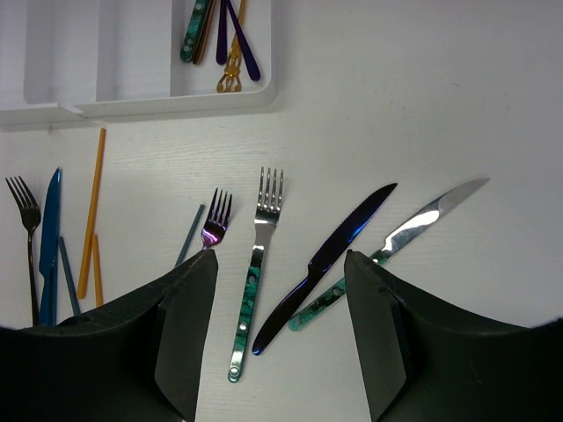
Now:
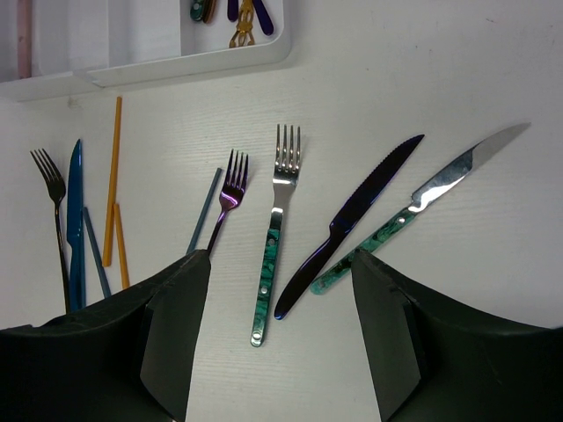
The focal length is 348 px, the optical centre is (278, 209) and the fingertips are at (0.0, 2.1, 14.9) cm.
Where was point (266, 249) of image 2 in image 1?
[247, 286]
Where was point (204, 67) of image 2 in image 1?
[192, 106]
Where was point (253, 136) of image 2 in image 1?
[237, 175]
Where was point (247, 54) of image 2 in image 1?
[235, 99]
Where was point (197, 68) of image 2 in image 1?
[185, 106]
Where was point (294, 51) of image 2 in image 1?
[278, 97]
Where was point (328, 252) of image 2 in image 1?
[306, 290]
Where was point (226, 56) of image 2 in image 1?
[214, 99]
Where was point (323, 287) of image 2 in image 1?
[300, 324]
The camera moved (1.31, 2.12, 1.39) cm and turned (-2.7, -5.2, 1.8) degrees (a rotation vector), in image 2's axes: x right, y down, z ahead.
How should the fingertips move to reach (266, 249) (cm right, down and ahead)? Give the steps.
Same point in image 1: (247, 286)
Lens distortion: small
Without the rotation = (247, 286) rotated by (2.7, 5.2, -1.8) degrees = (281, 269)
Disparity in y = 269 - 249 = 20 px
Pixels from centre = 269 - 209 = 60 px
Depth = (focal length * move down - pixels from centre * move ahead) / disparity = (348 * 2.12 - 60 * 1.39) / 20 = (737.76 - 83.4) / 20 = 654.36 / 20 = 32.7 cm
Right of the camera = (x - centre x) * depth / focal length = (266 - 278) * 32.7 / 348 = -1.1 cm
Down from the camera = (y - centre y) * depth / focal length = (249 - 209) * 32.7 / 348 = 3.8 cm
Offset = (right, down, depth) - fingertips = (-1.1, 3.8, 32.7) - (0.0, 2.1, 14.9) = (-1.1, 1.7, 17.8) cm
Would closing now pinch that exact spot? no
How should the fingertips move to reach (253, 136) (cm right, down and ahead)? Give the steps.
Same point in image 1: (237, 175)
Lens distortion: small
Without the rotation = (237, 175) rotated by (2.7, 5.2, -1.8) degrees = (267, 159)
Disparity in y = 159 - 136 = 23 px
Pixels from centre = 159 - 209 = -50 px
Depth = (focal length * move down - pixels from centre * move ahead) / disparity = (348 * 2.12 - (-50) * 1.39) / 23 = (737.76 - (-69.5)) / 23 = 807.26 / 23 = 35.1 cm
Right of the camera = (x - centre x) * depth / focal length = (253 - 278) * 35.1 / 348 = -2.5 cm
Down from the camera = (y - centre y) * depth / focal length = (136 - 209) * 35.1 / 348 = -7.4 cm
Offset = (right, down, depth) - fingertips = (-2.5, -7.4, 35.1) - (0.0, 2.1, 14.9) = (-2.5, -9.5, 20.2) cm
Would closing now pinch that exact spot? no
